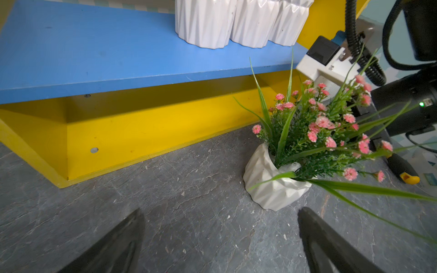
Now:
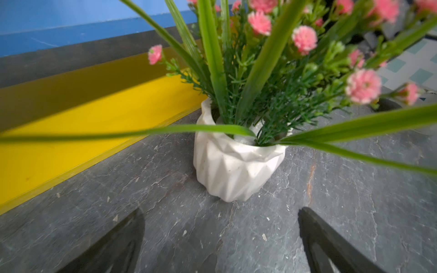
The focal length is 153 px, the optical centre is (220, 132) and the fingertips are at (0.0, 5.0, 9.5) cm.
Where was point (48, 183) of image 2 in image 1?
[141, 157]
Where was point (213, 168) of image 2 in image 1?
[263, 185]
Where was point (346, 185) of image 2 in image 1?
[353, 217]
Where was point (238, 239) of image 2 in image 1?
[266, 232]
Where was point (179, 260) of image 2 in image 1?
[224, 234]
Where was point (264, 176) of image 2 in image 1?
[294, 198]
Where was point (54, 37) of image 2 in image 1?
[194, 76]
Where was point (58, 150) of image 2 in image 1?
[147, 136]
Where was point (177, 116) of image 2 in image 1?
[225, 130]
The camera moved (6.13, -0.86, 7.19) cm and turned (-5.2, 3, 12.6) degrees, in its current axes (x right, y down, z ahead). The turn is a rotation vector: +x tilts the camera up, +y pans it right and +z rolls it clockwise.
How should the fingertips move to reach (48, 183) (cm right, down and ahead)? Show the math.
In image 1: (141, 157)
Lens distortion: small
Corrected for the turn = (141, 157) rotated by (5.2, -3, -12.6) degrees = (138, 161)
Parallax in x = 138 − 48 = 90 px
Pixels from centre = 138 − 220 = -82 px
Depth = (focal length × move right − pixels from centre × move ahead) ÷ parallax = (153 × 6.13 − (-82) × 7.19) ÷ 90 = (937.89 − (-589.58)) ÷ 90 = 1527.47 ÷ 90 = 17.0 cm
Right of the camera ≈ -19.2 cm
Down from the camera ≈ 5.3 cm
From the fingertips = (right, down, depth) − fingertips = (-19.2, 5.3, 17.0) − (0.0, 5.0, 9.5) = (-19.2, 0.3, 7.5) cm
Is that point where the fingertips would close? no
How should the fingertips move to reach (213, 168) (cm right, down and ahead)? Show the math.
In image 1: (263, 185)
Lens distortion: small
Corrected for the turn = (263, 185) rotated by (5.2, -3, -12.6) degrees = (262, 160)
Parallax in x = 262 − 213 = 49 px
Pixels from centre = 262 − 220 = 42 px
Depth = (focal length × move right − pixels from centre × move ahead) ÷ parallax = (153 × 6.13 − 42 × 7.19) ÷ 49 = (937.89 − 301.98) ÷ 49 = 635.91 ÷ 49 = 13.0 cm
Right of the camera ≈ -0.6 cm
Down from the camera ≈ 2.9 cm
From the fingertips = (right, down, depth) − fingertips = (-0.6, 2.9, 13.0) − (0.0, 5.0, 9.5) = (-0.6, -2.1, 3.5) cm
Is that point where the fingertips would close? no
